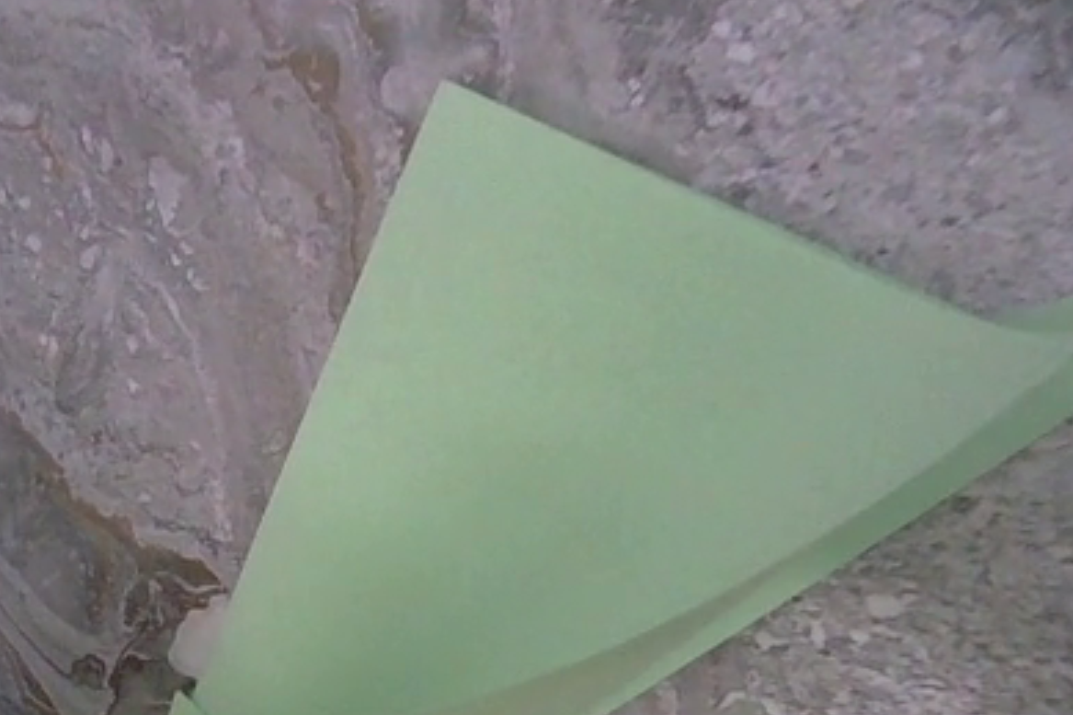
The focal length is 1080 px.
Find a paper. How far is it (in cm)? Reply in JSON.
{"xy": [613, 415], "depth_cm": 13.1}
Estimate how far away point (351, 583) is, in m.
0.159
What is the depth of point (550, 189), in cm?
13.4
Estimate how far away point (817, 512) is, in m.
0.119
